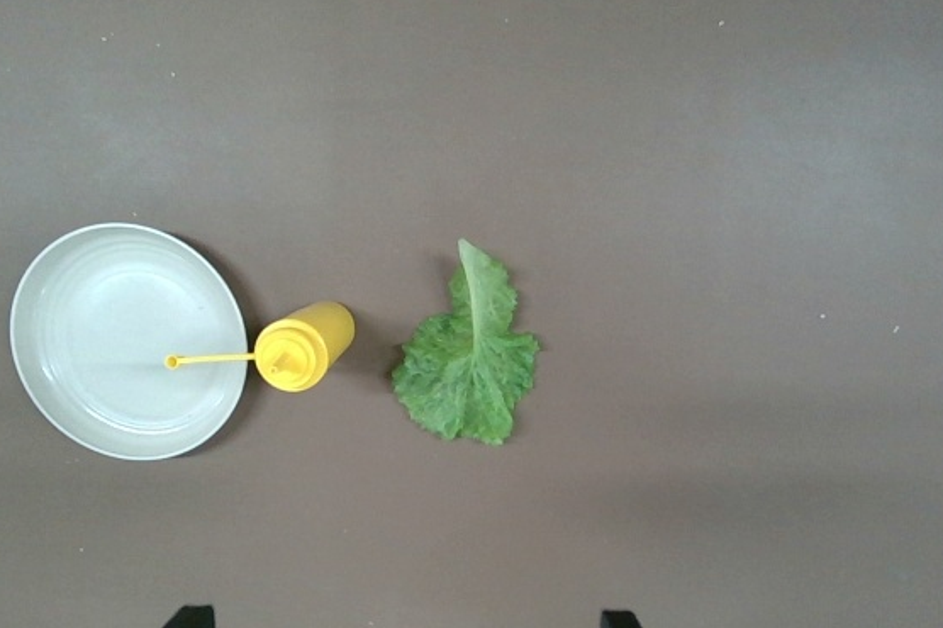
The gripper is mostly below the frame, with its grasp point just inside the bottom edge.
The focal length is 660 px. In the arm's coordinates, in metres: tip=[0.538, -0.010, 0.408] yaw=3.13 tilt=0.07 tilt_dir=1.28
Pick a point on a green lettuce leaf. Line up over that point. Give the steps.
Green lettuce leaf: at (467, 358)
Where the gripper would land: (448, 371)
Gap right in the picture ~ 0.016 m
Gap up in the picture ~ 0.010 m
Picture right, in the arm's axes = (cos(yaw), sin(yaw)) = (cos(3.13), sin(3.13)) = (-1.000, 0.012)
Picture up, in the arm's axes = (-sin(yaw), cos(yaw)) = (-0.012, -1.000)
Move = gap right * picture right + gap up * picture up = 0.016 * (-1.000, 0.012) + 0.010 * (-0.012, -1.000) = (-0.016, -0.010) m
New position = tip + move = (0.538, -0.010) + (-0.016, -0.010) = (0.522, -0.020) m
Distance to move = sqrt((-0.016)**2 + (-0.010)**2) = 0.019 m
Lined up already (within 0.02 m)? 0.019 < 0.02, so yes
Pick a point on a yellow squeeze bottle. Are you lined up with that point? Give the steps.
Yellow squeeze bottle: at (302, 345)
Where the gripper would land: (448, 371)
Gap right in the picture ~ -0.087 m
Gap up in the picture ~ 0.039 m
Picture right, in the arm's axes = (cos(yaw), sin(yaw)) = (cos(3.13), sin(3.13)) = (-1.000, 0.012)
Picture up, in the arm's axes = (-sin(yaw), cos(yaw)) = (-0.012, -1.000)
Move = gap right * picture right + gap up * picture up = -0.087 * (-1.000, 0.012) + 0.039 * (-0.012, -1.000) = (0.087, -0.040) m
New position = tip + move = (0.538, -0.010) + (0.087, -0.040) = (0.625, -0.050) m
Distance to move = sqrt(0.087**2 + (-0.040)**2) = 0.096 m
Lined up (within 0.02 m)? 0.096 >= 0.02, so no
